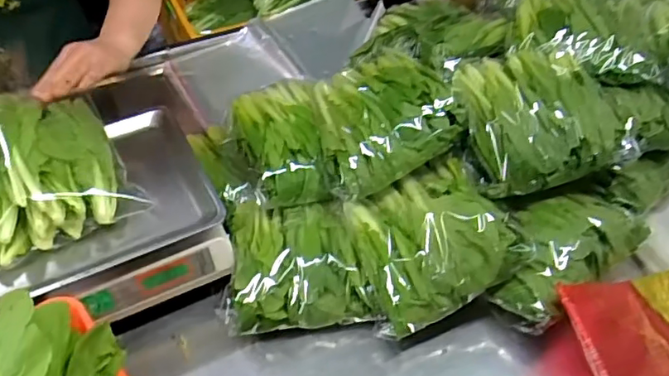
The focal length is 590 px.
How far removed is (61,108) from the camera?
2.431ft

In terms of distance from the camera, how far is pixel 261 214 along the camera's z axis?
0.734m

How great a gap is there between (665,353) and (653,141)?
276 millimetres

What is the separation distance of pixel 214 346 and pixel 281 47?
0.598 metres

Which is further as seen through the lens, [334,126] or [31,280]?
[334,126]

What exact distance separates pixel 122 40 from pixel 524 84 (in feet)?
1.869

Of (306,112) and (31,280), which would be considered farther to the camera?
(306,112)

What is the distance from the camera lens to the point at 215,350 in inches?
27.24

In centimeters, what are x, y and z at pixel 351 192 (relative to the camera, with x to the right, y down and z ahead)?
(2.0, 0.5, 70.5)

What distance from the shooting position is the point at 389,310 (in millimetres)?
661

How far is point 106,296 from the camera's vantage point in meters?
0.652

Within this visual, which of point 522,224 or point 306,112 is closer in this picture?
point 522,224

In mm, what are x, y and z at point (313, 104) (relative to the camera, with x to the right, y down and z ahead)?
(-28, -110, 779)

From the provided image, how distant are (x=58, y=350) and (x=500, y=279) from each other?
458mm

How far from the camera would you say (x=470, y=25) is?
0.809 meters

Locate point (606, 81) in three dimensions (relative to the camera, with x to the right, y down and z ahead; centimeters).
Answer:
(37.5, -14.7, 81.0)

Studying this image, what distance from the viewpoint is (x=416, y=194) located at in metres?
0.727

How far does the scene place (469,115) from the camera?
28.15 inches

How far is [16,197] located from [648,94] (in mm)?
791

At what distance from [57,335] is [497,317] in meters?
0.464

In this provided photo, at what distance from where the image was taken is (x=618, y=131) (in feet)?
2.339
